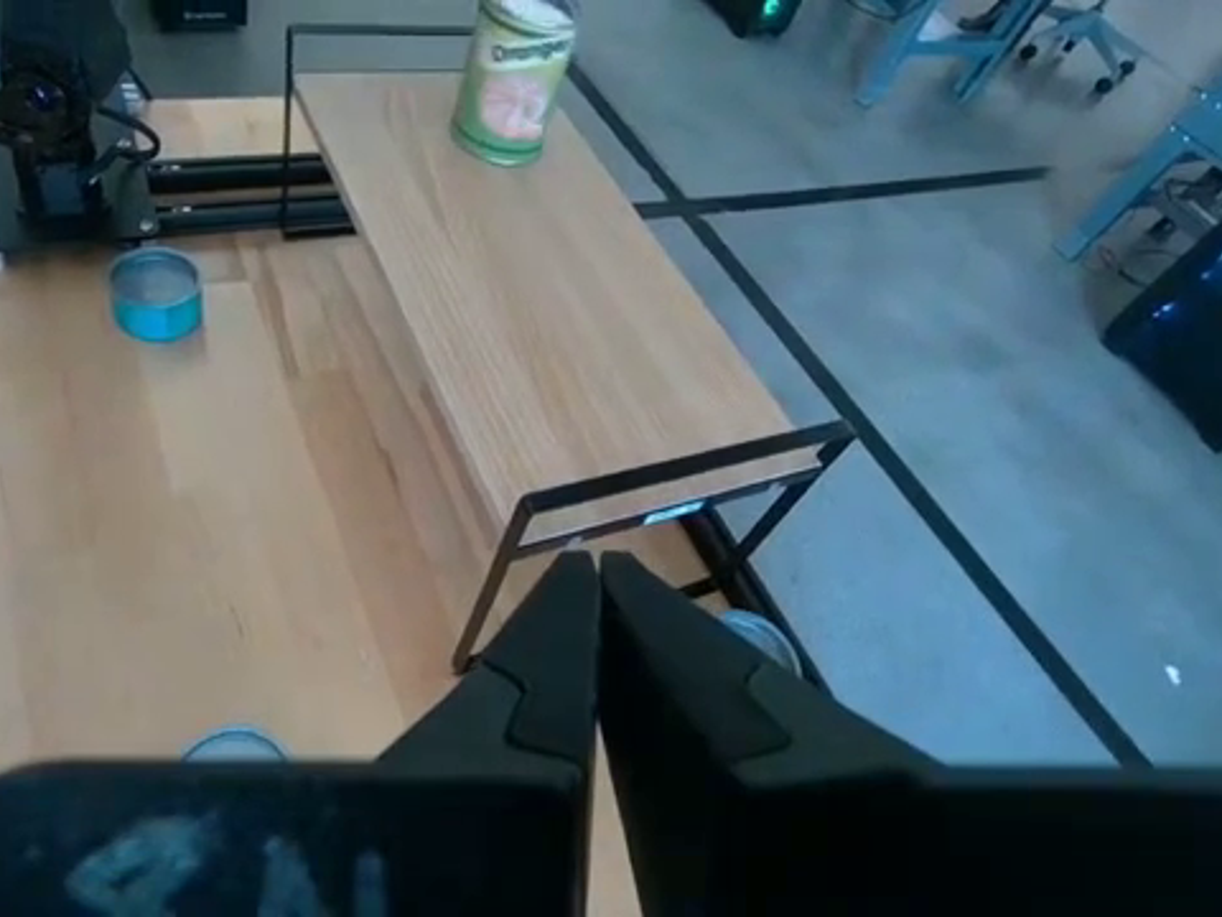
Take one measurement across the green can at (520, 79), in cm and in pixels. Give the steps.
Real size ≈ 6.6 cm
Edges: (467, 67), (559, 89)
Size in pixels = √((559 - 467)² + (89 - 67)²) = 95 px
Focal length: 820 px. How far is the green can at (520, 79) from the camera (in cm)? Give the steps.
Distance from the camera = focal length · real size / size in pixels = 820 · 6.6 / 95 = 57.0 cm
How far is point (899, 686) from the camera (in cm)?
159.7
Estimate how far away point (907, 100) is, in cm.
338.1
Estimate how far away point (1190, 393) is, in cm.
239.7
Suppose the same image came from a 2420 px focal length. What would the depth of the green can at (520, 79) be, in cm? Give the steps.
Distance from the camera = focal length · real size / size in pixels = 2420 · 6.6 / 95 = 168.1 cm
